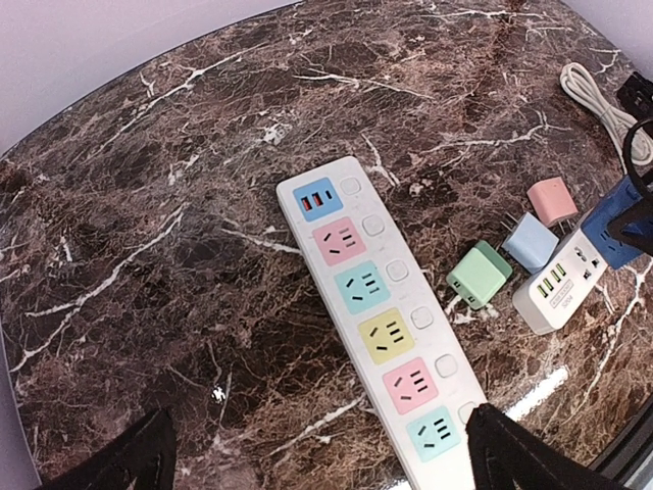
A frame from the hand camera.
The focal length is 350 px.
Which object has less sideways clearance from the picture's left border, the dark blue plug block at pixel <606, 204> or the small white socket strip at pixel <413, 370>?
the small white socket strip
A vertical line sweeps across the photo from right to left. Which does it reach last, the small white socket strip at pixel <413, 370> or the dark blue plug block at pixel <606, 204>?
the small white socket strip
